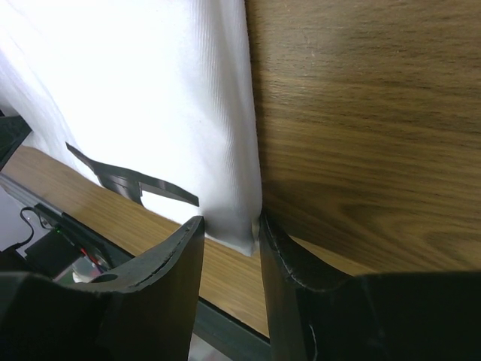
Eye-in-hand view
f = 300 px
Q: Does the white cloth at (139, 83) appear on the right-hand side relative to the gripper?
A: no
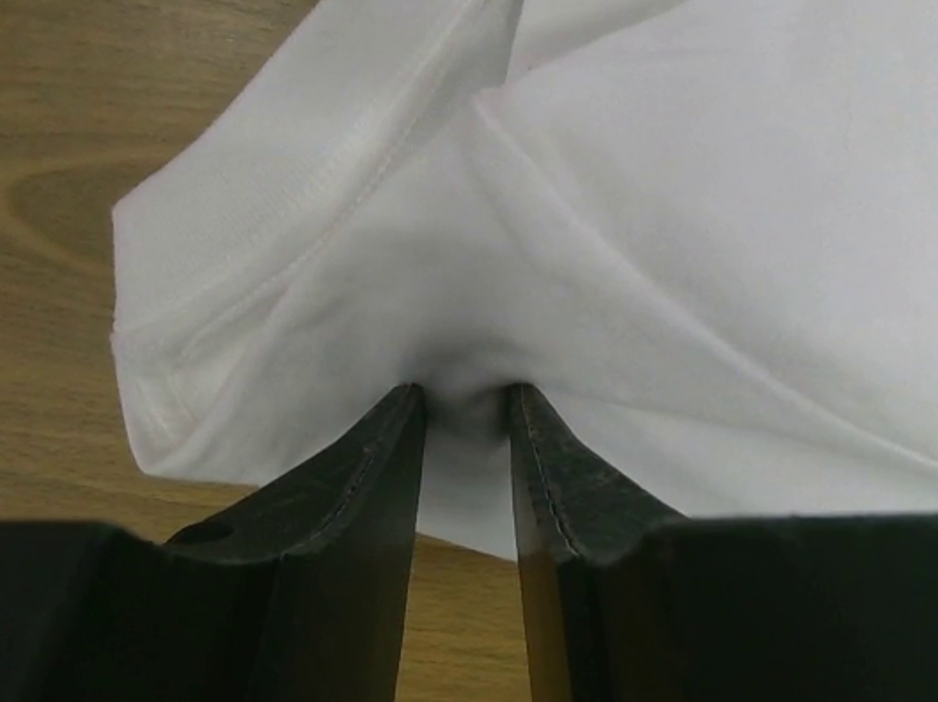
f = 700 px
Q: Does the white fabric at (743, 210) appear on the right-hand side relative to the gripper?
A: yes
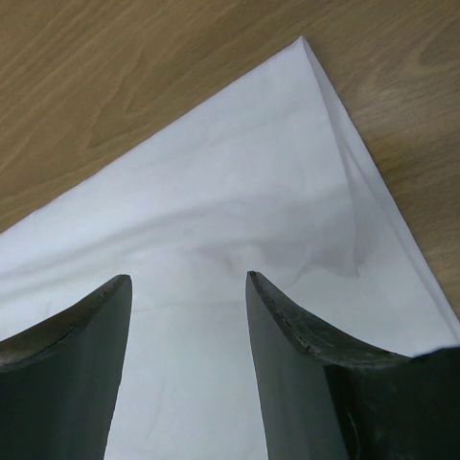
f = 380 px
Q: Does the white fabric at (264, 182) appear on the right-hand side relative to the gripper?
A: yes
